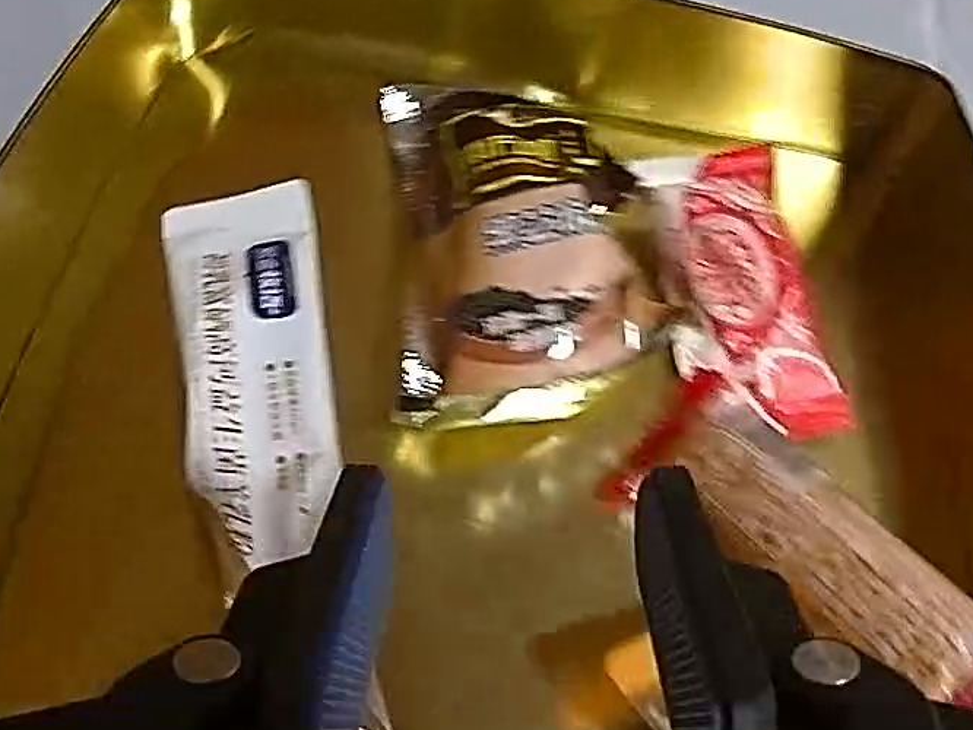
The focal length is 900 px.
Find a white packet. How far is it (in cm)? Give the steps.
Pixel: (240, 340)
Edges: (184, 389), (332, 372)
Apparent span = √((332 - 184)² + (389 - 372)²) = 149 px
Real span ≈ 3.8 cm
Distance from the camera = focal length × real span / apparent span = 900 × 3.8 / 149 = 23.0 cm
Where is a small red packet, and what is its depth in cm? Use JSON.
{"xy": [753, 310], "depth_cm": 24.1}
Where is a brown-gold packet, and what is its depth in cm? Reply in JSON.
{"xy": [519, 237], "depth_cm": 22.6}
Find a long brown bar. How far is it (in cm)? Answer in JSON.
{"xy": [856, 574], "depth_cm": 17.7}
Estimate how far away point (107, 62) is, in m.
0.247
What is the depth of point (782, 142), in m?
0.310
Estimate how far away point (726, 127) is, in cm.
30.9
